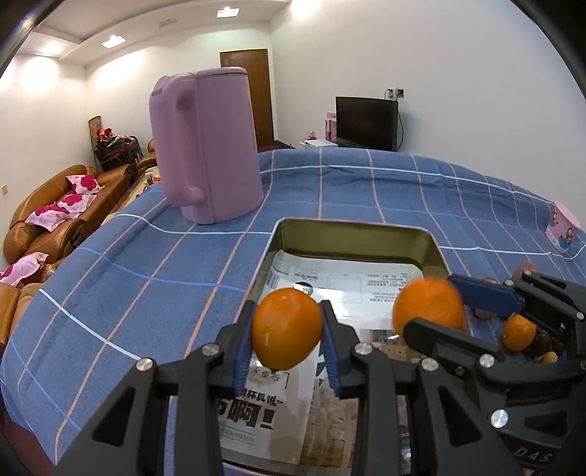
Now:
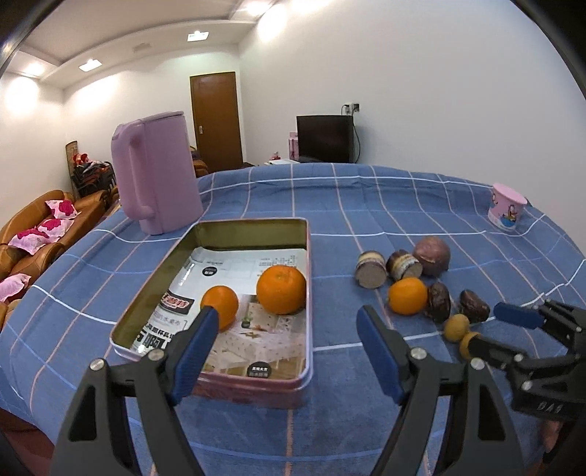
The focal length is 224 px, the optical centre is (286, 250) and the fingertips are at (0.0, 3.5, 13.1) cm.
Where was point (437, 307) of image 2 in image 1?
[541, 344]
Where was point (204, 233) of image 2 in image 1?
[289, 232]
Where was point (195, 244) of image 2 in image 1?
[276, 248]
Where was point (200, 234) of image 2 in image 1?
[285, 234]
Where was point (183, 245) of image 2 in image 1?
[268, 252]
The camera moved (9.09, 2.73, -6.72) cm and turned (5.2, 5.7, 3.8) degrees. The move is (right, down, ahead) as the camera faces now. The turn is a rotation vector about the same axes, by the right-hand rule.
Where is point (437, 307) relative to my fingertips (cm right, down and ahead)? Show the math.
Same point in image 1: (541, 344)
Lens distortion: too large to triangulate
Depth ≈ 16.5 cm
Right of the camera ≈ 13.7 cm
Down from the camera ≈ 5.1 cm
From the fingertips = (right, down, depth) − fingertips = (13.7, 5.1, 16.5) − (0.0, 3.5, 13.1) = (13.7, 1.6, 3.4) cm
Between the fingers? no
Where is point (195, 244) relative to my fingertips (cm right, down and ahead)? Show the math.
Same point in image 1: (276, 248)
Lens distortion: too large to triangulate
Depth ≈ 28.2 cm
Right of the camera ≈ -12.2 cm
Down from the camera ≈ -0.7 cm
From the fingertips = (right, down, depth) − fingertips = (-12.2, -0.7, 28.2) − (0.0, 3.5, 13.1) = (-12.2, -4.2, 15.1) cm
Between the fingers? no
